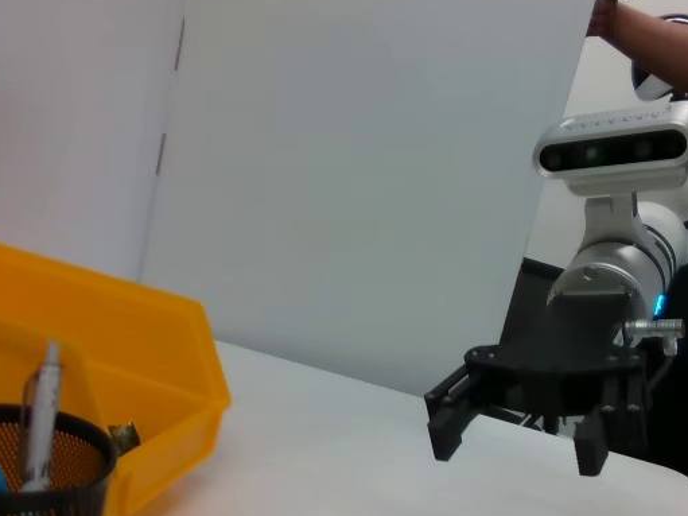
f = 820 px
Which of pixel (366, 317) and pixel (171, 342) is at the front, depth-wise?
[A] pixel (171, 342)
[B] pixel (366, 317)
A

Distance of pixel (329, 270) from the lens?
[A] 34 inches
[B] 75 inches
A

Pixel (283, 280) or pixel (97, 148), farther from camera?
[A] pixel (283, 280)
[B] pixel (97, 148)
A

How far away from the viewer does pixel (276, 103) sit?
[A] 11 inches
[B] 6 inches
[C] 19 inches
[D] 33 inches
D

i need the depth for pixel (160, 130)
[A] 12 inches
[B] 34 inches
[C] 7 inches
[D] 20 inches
B

